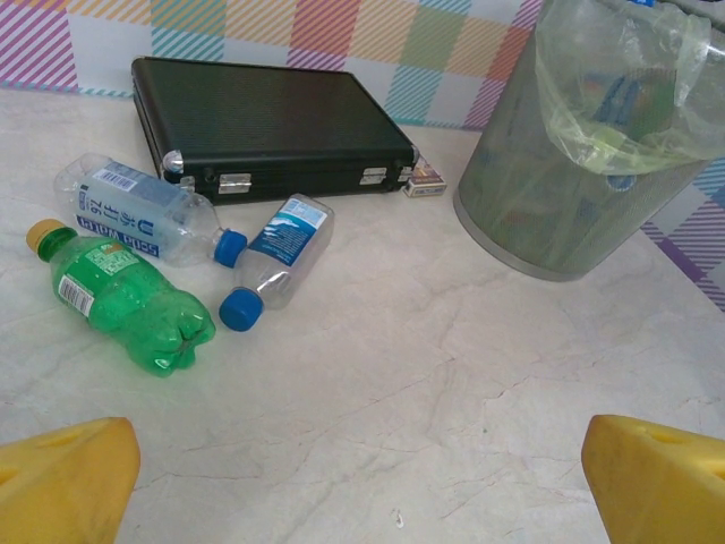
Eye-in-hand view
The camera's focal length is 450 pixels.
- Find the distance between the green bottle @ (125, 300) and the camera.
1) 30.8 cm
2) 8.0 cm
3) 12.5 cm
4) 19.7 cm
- 1) 30.8 cm
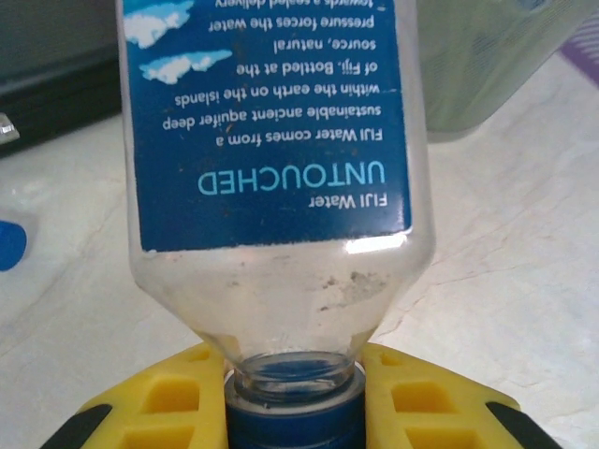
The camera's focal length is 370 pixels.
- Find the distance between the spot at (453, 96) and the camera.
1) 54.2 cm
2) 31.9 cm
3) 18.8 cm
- 2) 31.9 cm
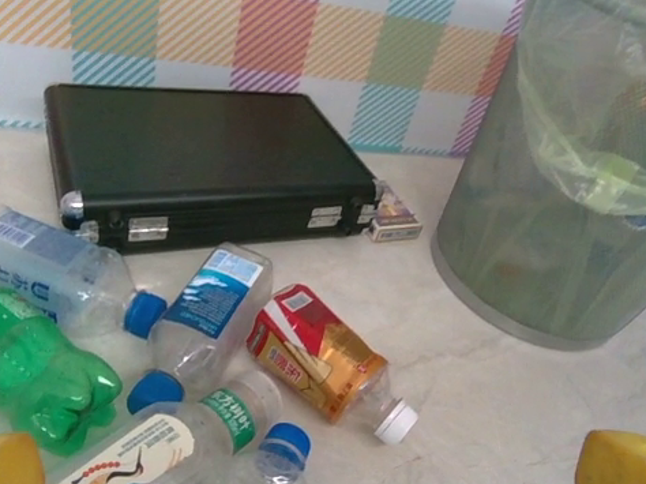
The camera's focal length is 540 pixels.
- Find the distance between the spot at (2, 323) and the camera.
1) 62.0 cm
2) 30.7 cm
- 2) 30.7 cm
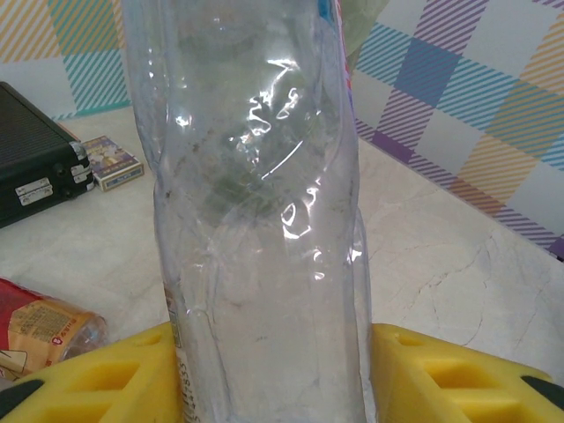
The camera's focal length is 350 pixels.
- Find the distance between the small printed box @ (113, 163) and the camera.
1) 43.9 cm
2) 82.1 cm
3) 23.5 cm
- 1) 43.9 cm
